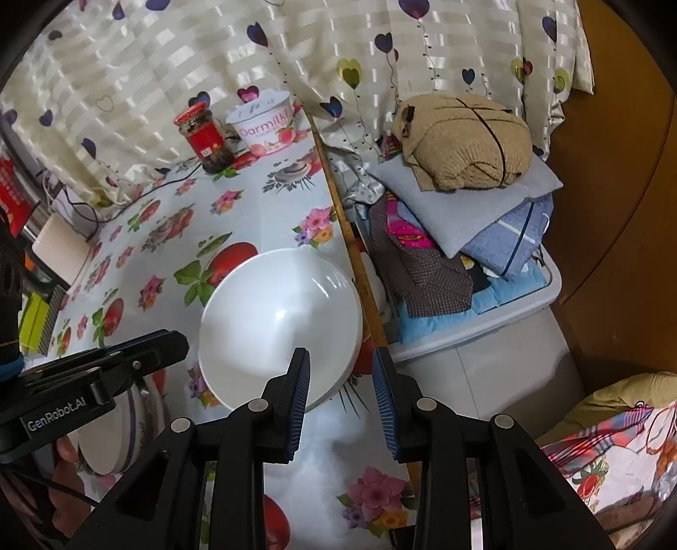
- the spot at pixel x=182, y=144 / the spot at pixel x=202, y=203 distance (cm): 26
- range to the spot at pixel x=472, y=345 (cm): 80
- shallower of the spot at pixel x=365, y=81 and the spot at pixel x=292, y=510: spot at pixel x=292, y=510
